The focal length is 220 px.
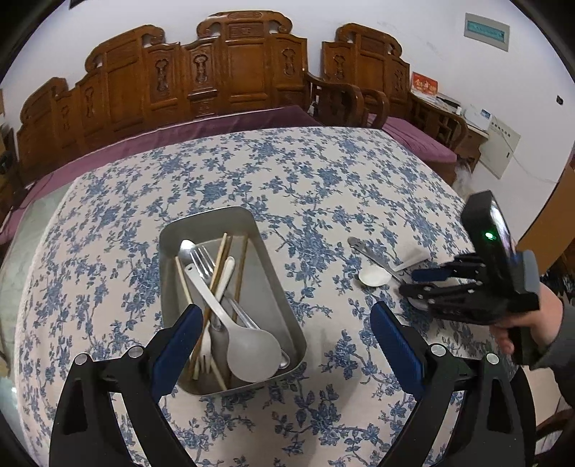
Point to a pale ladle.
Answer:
[248,345]

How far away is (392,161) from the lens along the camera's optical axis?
519 mm

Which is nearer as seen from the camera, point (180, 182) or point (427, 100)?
point (180, 182)

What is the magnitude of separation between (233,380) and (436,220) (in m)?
0.446

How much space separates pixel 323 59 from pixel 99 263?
144.5cm

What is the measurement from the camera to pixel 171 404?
16.4cm

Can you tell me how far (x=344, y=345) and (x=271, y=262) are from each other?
13.0 cm

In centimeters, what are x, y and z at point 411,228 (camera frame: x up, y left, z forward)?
(2.9, -22.4, 35.3)

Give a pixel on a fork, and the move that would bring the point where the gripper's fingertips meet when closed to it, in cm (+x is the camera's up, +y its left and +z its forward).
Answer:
(203, 260), offset (1.3, 11.1, 14.8)

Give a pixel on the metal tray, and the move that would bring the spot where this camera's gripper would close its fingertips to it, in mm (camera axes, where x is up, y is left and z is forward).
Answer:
[267, 299], offset (-31, 23, 125)

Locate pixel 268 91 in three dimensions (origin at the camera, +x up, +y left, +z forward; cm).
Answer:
(84.7, 10.1, 101.2)

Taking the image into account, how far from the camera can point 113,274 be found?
256mm

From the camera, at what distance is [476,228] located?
5.22 inches

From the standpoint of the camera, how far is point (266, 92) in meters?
1.013

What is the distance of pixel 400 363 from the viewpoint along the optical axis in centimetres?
7.7

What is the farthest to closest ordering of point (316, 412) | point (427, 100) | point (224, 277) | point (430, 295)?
point (427, 100)
point (224, 277)
point (430, 295)
point (316, 412)

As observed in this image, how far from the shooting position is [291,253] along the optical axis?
0.996ft

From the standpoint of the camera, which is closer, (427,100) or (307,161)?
(307,161)

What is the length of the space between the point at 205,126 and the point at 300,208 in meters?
0.820

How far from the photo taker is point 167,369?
7.0 centimetres
